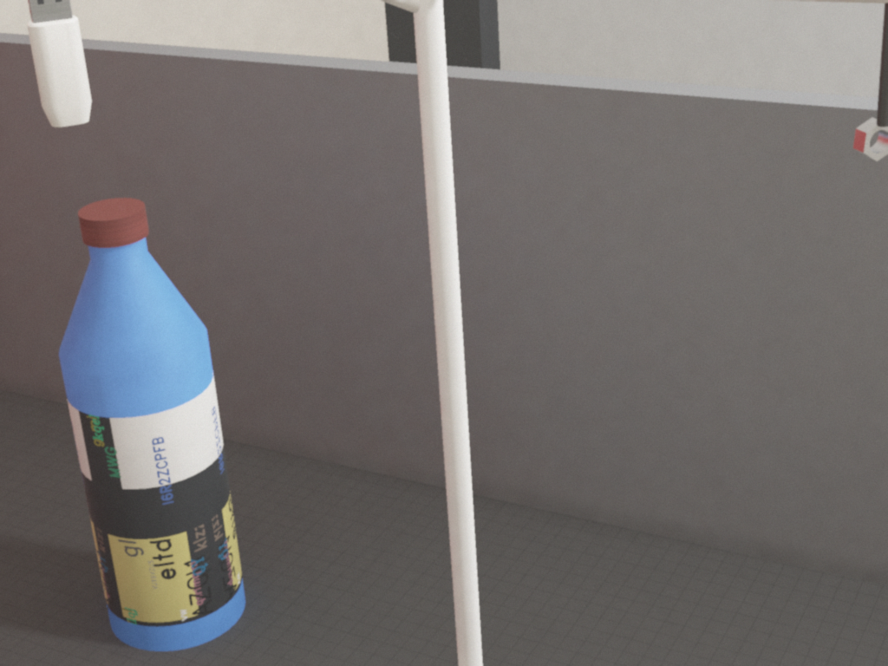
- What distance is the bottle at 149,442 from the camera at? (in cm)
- 66.6 cm
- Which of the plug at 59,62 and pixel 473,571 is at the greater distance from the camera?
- Pixel 473,571
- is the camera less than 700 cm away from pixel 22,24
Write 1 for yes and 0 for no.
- 1
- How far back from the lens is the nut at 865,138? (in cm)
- 38.9 cm
